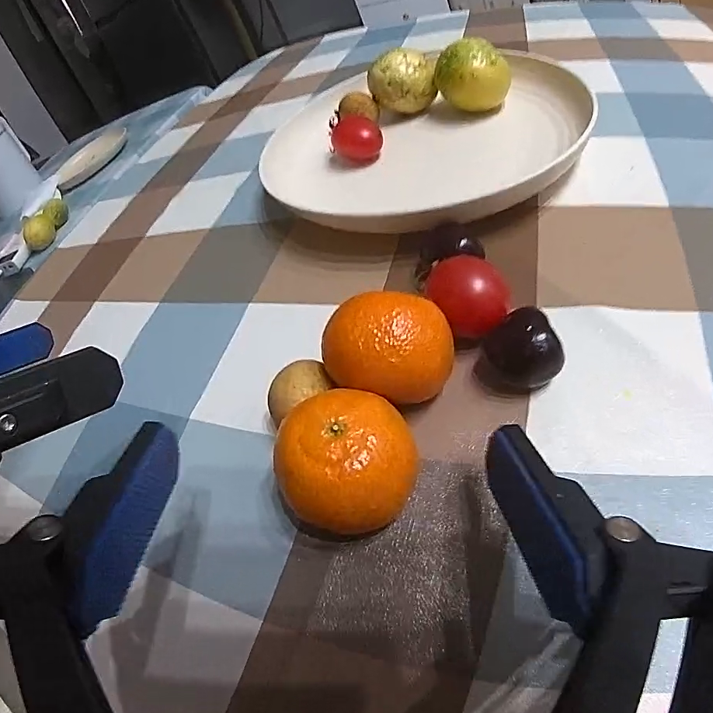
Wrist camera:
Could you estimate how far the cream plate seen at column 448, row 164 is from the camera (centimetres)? Estimated at 26.1 centimetres.
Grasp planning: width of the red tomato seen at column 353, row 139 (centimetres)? The red tomato seen at column 353, row 139: about 3.1 centimetres.
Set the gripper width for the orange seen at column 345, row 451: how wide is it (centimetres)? It measures about 4.2 centimetres.
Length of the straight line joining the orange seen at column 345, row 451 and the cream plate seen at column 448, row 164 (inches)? Close to 7.6 inches.
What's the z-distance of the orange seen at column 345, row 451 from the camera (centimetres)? 12.6 centimetres or so.
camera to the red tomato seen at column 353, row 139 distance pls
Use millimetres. It's about 275 millimetres away.
